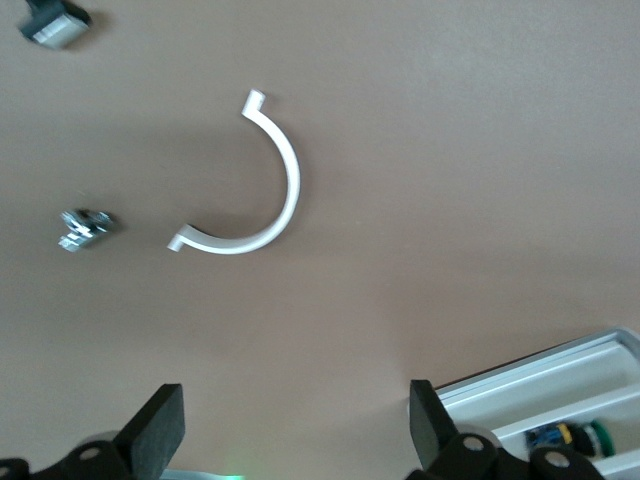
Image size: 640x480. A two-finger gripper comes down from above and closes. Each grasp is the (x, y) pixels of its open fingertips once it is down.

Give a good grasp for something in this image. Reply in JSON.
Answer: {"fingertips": [[272, 208], [297, 223]]}

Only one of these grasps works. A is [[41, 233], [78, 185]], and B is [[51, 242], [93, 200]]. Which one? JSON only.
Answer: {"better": "B", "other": "slips"}

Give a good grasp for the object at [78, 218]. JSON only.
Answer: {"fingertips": [[65, 201], [100, 246]]}

